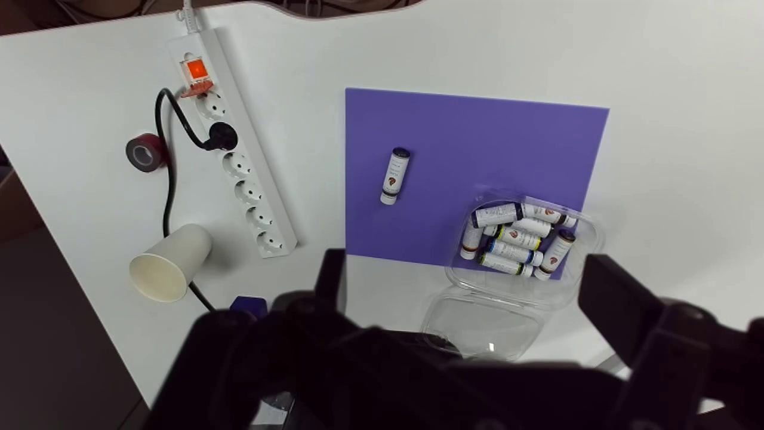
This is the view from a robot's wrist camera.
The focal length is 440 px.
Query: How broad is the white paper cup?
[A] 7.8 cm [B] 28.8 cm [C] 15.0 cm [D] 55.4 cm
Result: [A] 7.8 cm
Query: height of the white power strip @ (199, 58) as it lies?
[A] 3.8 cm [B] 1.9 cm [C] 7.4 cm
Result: [A] 3.8 cm
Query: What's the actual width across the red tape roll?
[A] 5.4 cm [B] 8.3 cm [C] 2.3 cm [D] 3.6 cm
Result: [A] 5.4 cm
